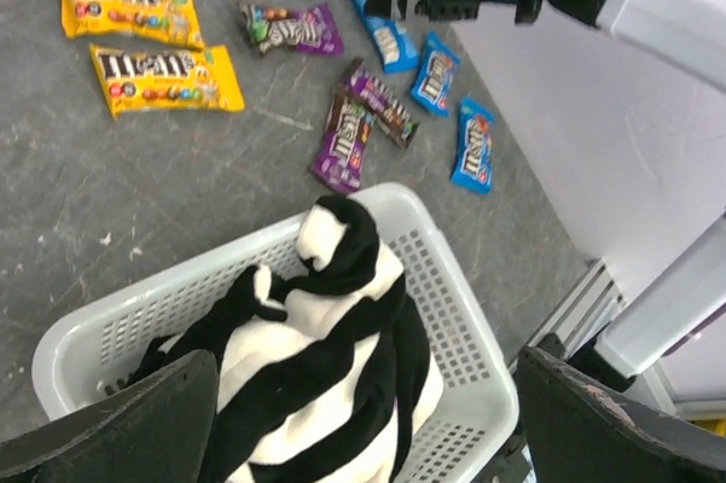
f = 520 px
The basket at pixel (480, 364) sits 382 mm from the gripper's fingertips.
